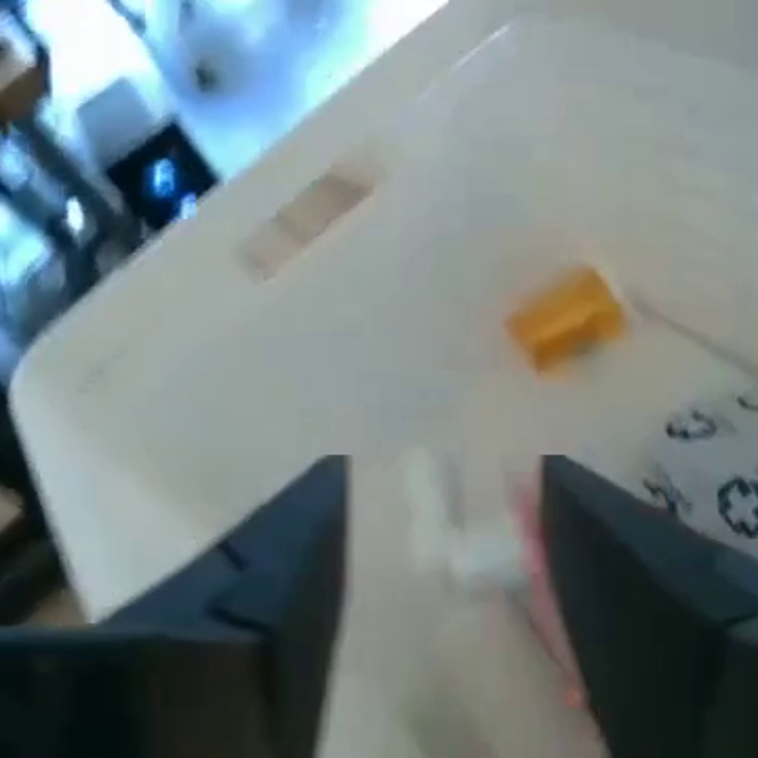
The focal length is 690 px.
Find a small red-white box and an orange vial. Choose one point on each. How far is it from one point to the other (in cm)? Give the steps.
Small red-white box: at (466, 542), depth: about 36.7 cm
Orange vial: at (567, 316), depth: about 40.9 cm
Difference across the image: about 14.1 cm
Depth difference = 40.9 - 36.7 = 4.2 cm
Straight-line distance = sqrt(difference across the image^2 + depth difference^2) = sqrt(14.1^2 + 4.2^2) = 14.7 cm
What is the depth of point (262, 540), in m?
0.075
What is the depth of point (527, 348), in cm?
41.4
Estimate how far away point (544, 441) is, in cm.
38.6
